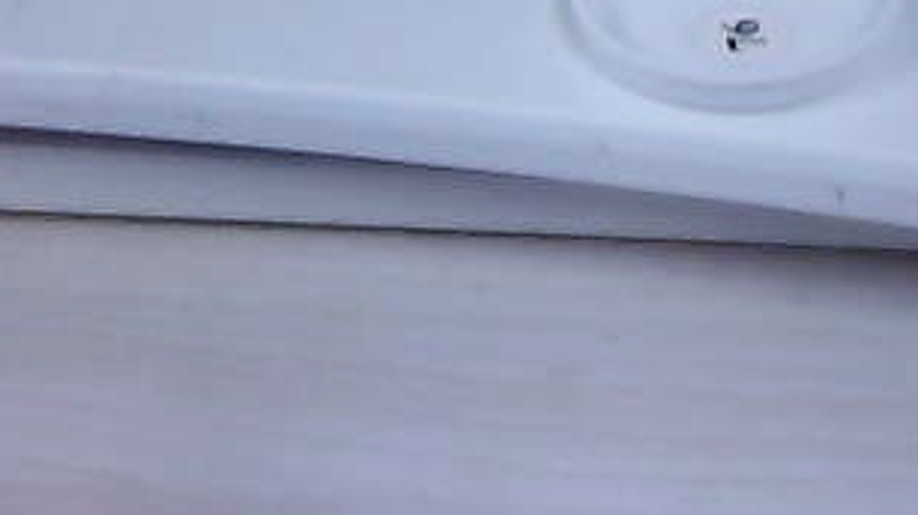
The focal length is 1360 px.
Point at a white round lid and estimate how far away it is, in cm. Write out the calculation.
Pixel: (740, 1)
Edges: (566, 7), (907, 7)
Size in the image = 907 - 566 = 341 px
Actual size ≈ 6.9 cm
Depth = focal length · actual size / size in the image = 1360 · 6.9 / 341 = 27.5 cm
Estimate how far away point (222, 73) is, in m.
0.273
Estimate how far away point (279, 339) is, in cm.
29.1
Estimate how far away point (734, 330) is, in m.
0.293
